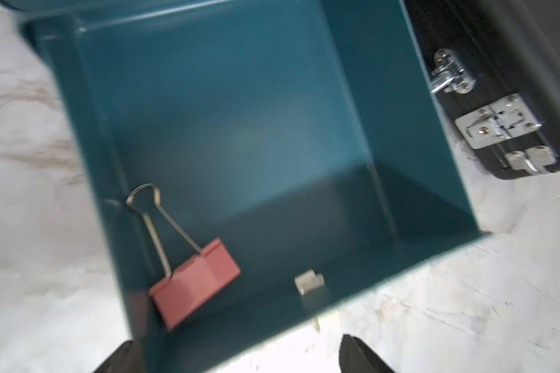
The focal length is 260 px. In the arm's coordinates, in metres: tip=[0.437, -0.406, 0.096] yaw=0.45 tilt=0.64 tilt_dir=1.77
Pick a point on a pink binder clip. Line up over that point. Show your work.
Pink binder clip: pixel (189, 285)
Spot straight below the gripper: (221, 307)
Offset right in the picture: about -0.022 m
Offset up in the picture: about 0.015 m
Picture right, in the arm's axes = (cos(yaw), sin(yaw)) = (cos(0.45), sin(0.45)) = (0.900, 0.435)
Picture up, in the arm's axes = (-sin(yaw), cos(yaw)) = (-0.435, 0.900)
Move = offset right * picture right + offset up * picture up = -0.022 * (0.900, 0.435) + 0.015 * (-0.435, 0.900) = (-0.026, 0.004) m
Target = tip + move = (0.437, -0.406) + (-0.026, 0.004) = (0.411, -0.402) m
Length of the move = sqrt((-0.026)^2 + 0.004^2) = 0.026 m
Lined up before moving (within 0.02 m)? 0.026 >= 0.02, so no
